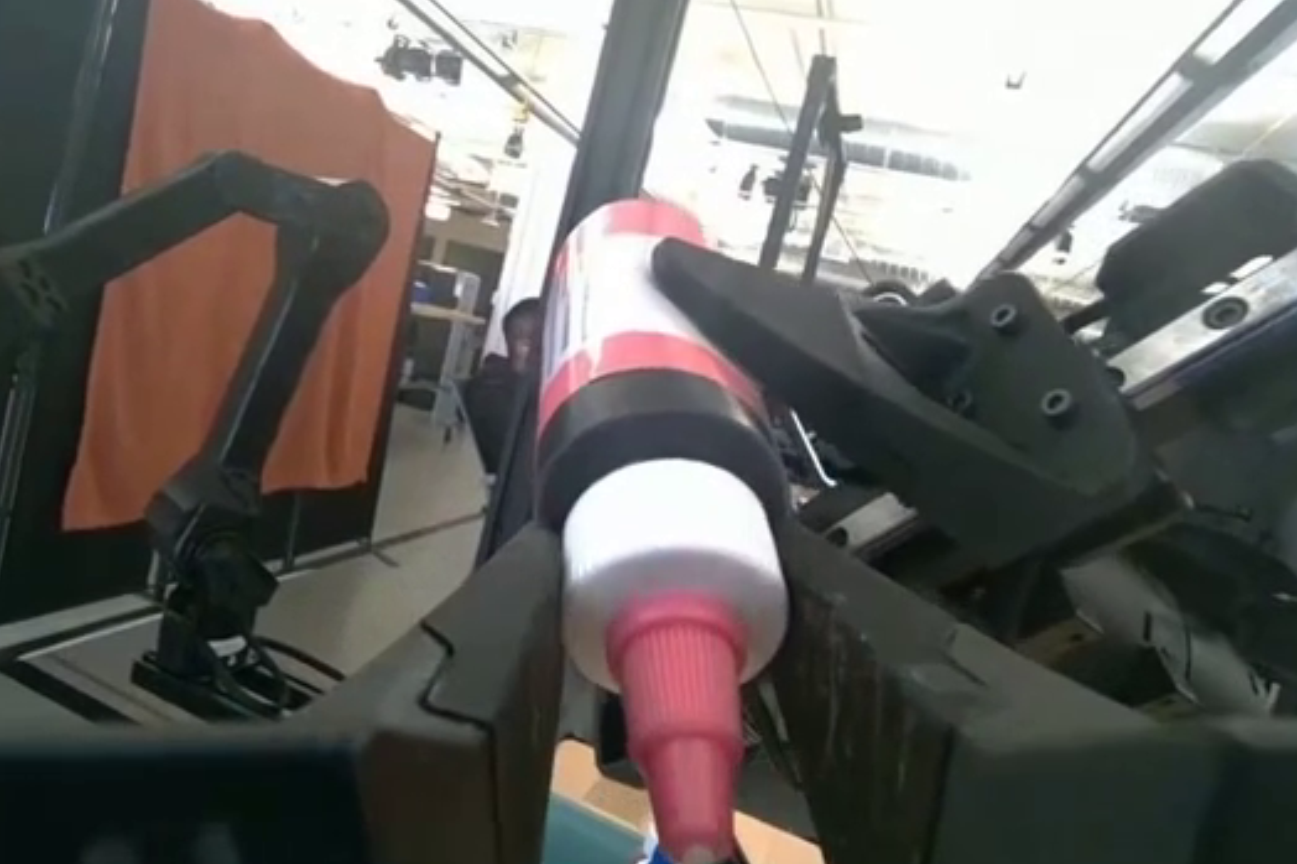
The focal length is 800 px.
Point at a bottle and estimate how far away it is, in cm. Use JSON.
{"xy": [662, 476], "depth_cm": 9.5}
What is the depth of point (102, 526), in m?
2.242
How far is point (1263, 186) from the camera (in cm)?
14.5
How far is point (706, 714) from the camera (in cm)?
7.8
